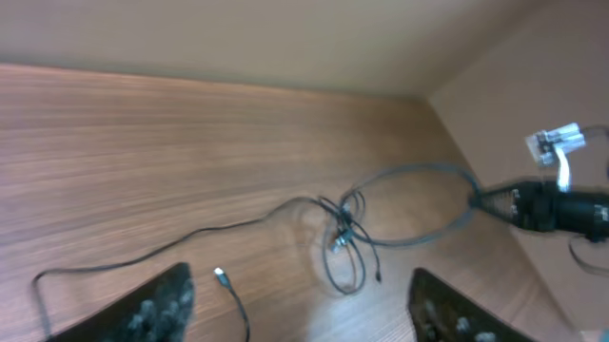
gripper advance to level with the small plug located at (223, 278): 0.228 m
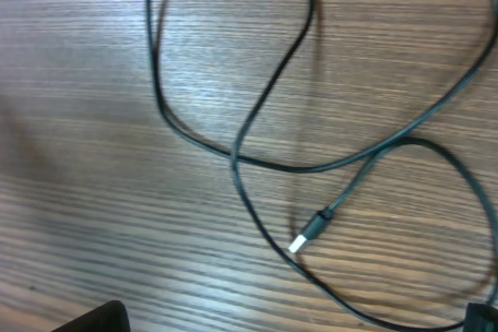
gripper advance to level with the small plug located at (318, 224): 0.097 m
